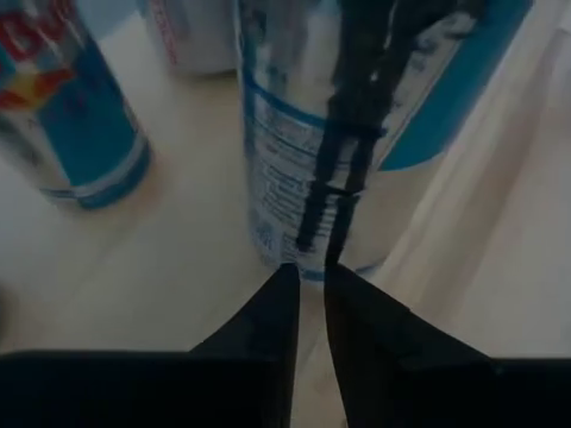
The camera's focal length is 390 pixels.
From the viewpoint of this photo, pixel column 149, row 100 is 202mm away.
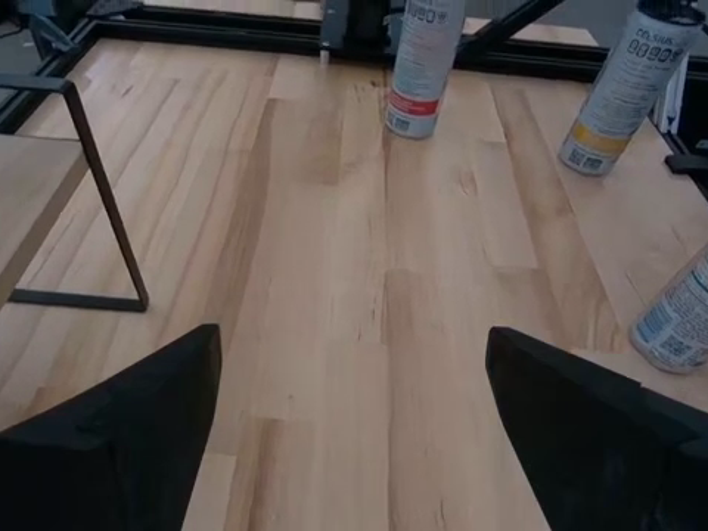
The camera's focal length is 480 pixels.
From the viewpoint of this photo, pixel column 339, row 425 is 309mm away.
